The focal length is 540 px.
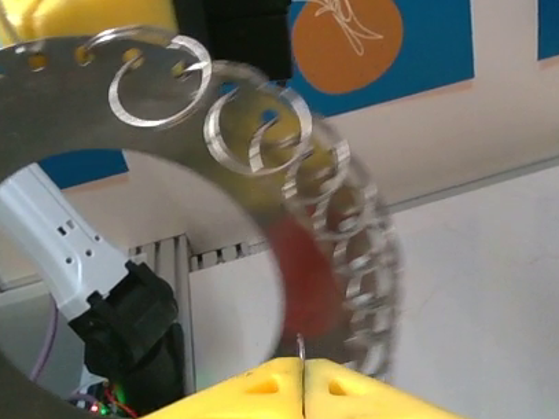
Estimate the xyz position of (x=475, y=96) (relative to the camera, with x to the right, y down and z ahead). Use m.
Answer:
(0.309, -0.177, 0.830)

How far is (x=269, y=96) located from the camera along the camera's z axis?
0.381ft

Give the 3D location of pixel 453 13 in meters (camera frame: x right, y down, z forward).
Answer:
(0.252, -0.283, 0.758)

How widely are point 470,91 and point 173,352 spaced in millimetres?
588

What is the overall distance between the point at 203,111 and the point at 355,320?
2.42 inches

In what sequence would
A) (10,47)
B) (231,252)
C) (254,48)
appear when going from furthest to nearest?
(231,252) > (254,48) > (10,47)

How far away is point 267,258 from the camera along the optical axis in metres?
0.745

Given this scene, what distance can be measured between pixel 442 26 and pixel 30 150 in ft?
2.443

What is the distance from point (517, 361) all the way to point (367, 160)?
0.414 m

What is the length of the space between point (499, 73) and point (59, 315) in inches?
28.69

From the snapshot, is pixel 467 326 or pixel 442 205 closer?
pixel 467 326

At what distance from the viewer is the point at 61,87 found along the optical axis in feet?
0.399

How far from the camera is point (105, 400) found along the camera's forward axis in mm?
550

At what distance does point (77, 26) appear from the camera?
12.4cm

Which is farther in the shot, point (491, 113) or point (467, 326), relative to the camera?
point (491, 113)

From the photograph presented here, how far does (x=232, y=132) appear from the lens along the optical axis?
0.384 ft

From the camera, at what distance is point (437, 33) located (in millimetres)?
768

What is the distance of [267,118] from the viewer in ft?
0.383

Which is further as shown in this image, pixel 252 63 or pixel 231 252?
pixel 231 252

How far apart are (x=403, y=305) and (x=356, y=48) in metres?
0.368

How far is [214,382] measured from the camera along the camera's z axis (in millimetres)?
570

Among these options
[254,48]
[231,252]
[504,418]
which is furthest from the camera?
[231,252]

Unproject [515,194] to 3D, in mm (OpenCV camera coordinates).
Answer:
(334, -21, 748)
